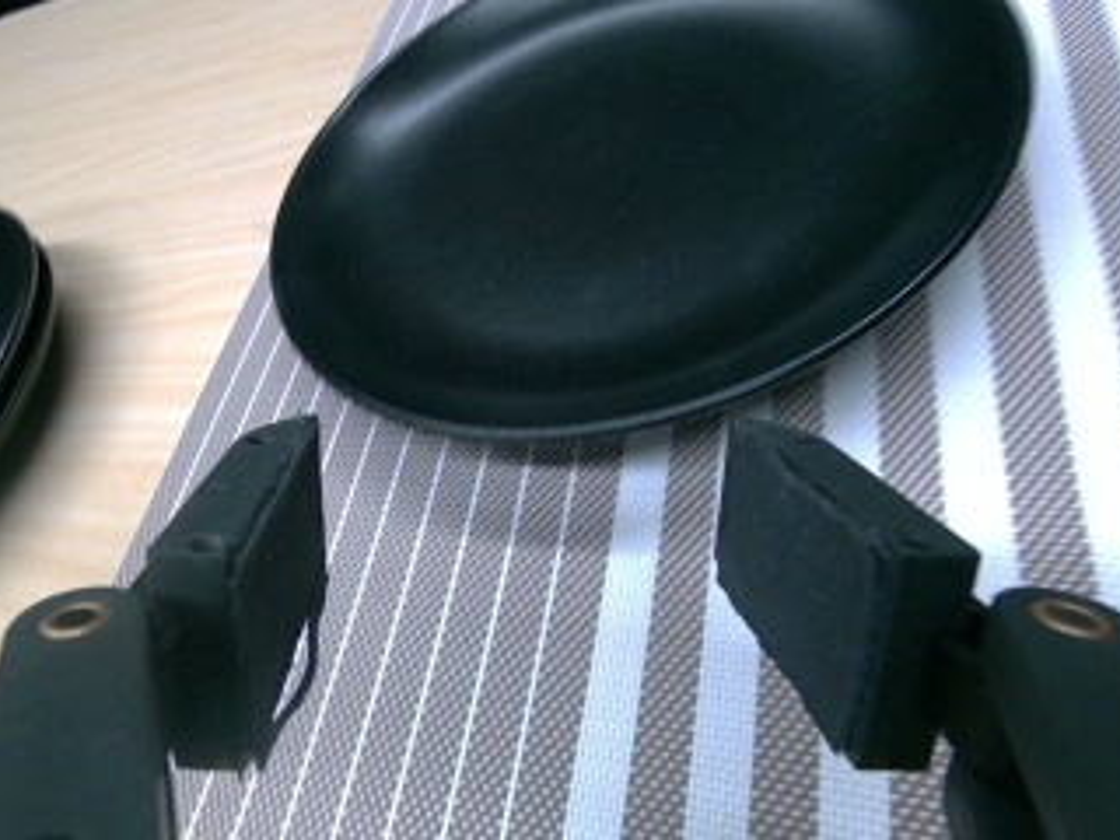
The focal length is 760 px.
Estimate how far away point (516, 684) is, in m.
0.170
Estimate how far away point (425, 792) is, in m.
0.165
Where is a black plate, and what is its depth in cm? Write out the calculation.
Position in the image: (624, 197)
Edges: (278, 218), (981, 218)
Apparent size = 981 - 278 = 703 px
Physical size ≈ 19.7 cm
Depth = focal length * physical size / apparent size = 760 * 19.7 / 703 = 21.3 cm
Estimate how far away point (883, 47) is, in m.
0.212
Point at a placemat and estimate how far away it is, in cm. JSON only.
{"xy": [547, 698], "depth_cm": 16.5}
